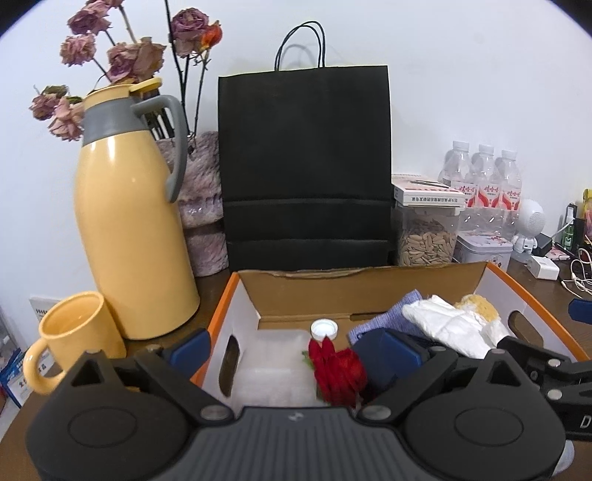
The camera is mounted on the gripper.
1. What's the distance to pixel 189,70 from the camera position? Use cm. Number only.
37.7
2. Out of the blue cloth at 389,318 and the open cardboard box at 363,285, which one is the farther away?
open cardboard box
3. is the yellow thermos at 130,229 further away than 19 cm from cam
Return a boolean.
True
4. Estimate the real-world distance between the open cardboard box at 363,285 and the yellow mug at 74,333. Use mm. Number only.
328
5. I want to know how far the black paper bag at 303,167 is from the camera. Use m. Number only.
0.378
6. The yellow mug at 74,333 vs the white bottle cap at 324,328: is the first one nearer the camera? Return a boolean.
True
